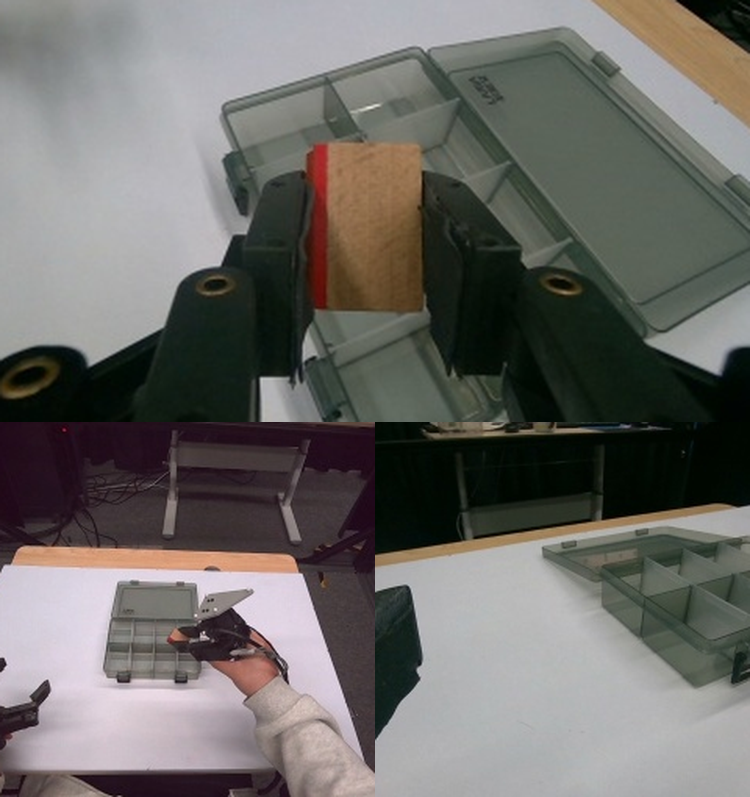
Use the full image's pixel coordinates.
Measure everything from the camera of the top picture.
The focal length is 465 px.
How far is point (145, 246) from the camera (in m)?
0.257
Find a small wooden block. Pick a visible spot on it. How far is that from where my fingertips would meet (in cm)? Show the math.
Where the fingertips would meet: at (360, 205), depth ~ 11.2 cm
Small wooden block: at (367, 224), depth ~ 8.6 cm
Forward = object depth - fingertip depth = 8.6 - 11.2 = -2.6 cm
Right of the fingertips ~ -0.1 cm
Down from the fingertips ~ 0.2 cm
Total distance = sqrt(forward**2 + right**2 + down**2) = sqrt((-2.6)**2 + (-0.1)**2 + 0.2**2) = 2.6 cm
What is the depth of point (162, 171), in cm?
28.4
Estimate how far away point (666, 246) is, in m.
0.252
